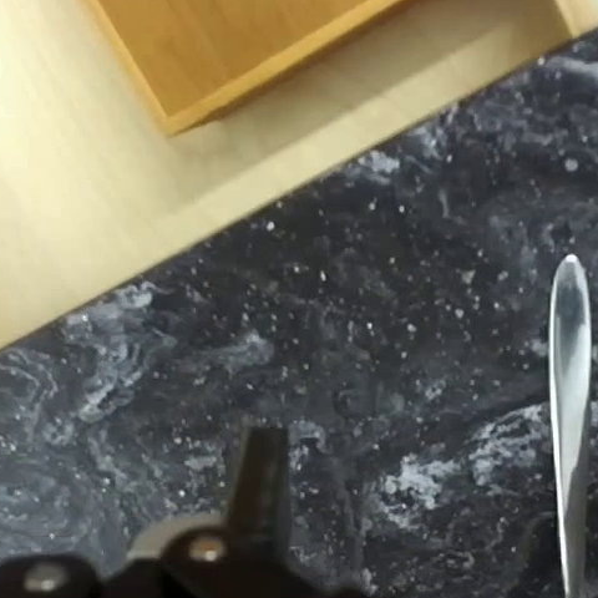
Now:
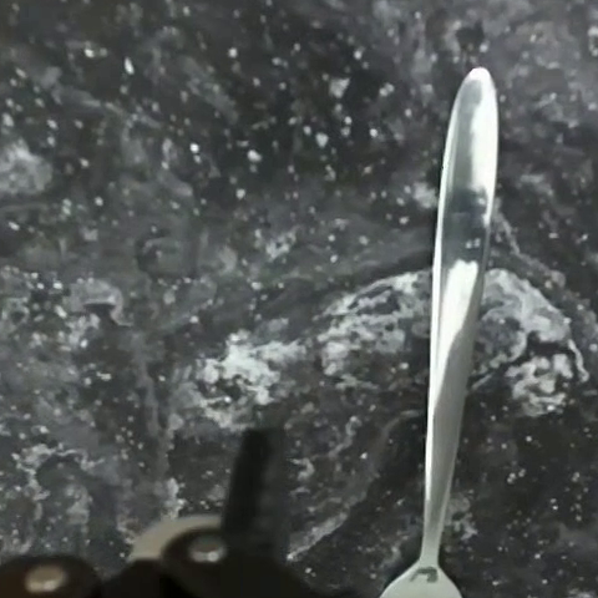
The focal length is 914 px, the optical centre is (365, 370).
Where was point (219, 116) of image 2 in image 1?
[385, 303]
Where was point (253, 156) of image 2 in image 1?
[411, 328]
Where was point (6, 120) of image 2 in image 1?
[244, 317]
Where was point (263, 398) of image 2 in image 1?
[431, 504]
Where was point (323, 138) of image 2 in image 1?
[460, 312]
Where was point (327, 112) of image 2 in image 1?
[461, 294]
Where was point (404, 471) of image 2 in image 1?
[547, 561]
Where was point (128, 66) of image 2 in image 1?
[323, 275]
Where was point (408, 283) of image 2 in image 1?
[534, 412]
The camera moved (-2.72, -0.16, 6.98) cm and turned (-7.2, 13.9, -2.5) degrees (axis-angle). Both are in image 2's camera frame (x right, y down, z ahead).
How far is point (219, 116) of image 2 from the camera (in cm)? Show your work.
Match in image 1: (385, 303)
Lens distortion: small
With the camera's turn undone = (385, 303) rotated by (7.2, -13.9, 2.5) degrees = (164, 178)
Shift in y = 178 - 116 = 62 px
Pixels from centre = 178 - 370 = -192 px
Depth = (focal length * move down - pixels from centre * move ahead) / shift = (914 * (-0.16) - (-192) * 6.98) / 62 = (-146.24 - (-1340.16)) / 62 = 1193.92 / 62 = 19.3 cm
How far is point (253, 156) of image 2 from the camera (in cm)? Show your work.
Match in image 1: (411, 328)
Lens distortion: small
With the camera's turn undone = (411, 328) rotated by (7.2, -13.9, 2.5) degrees = (190, 206)
Shift in x = 190 - 253 = -63 px
Pixels from centre = 190 - 365 = -175 px
Depth = (focal length * move right - pixels from centre * move ahead) / shift = (914 * (-2.72) - (-175) * 6.98) / (-63) = (-2486.08 - (-1221.5)) / (-63) = -1264.58 / (-63) = 20.1 cm
